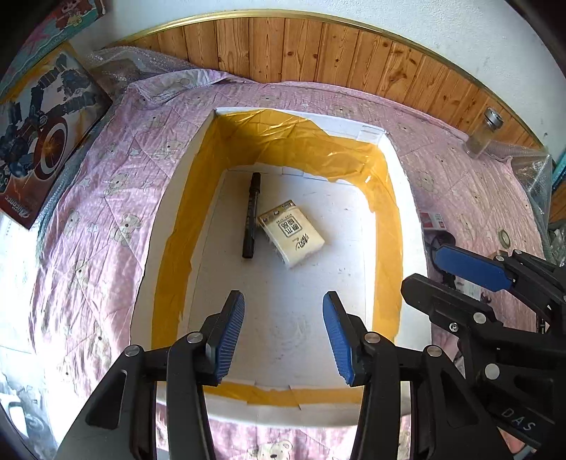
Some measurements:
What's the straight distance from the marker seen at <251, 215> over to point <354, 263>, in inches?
6.0 inches
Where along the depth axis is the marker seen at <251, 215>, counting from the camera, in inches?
11.4 inches
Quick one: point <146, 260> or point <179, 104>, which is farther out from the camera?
point <179, 104>
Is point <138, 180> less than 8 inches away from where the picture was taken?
no
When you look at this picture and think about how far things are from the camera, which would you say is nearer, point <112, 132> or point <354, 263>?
point <354, 263>
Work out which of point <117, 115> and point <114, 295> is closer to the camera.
point <114, 295>
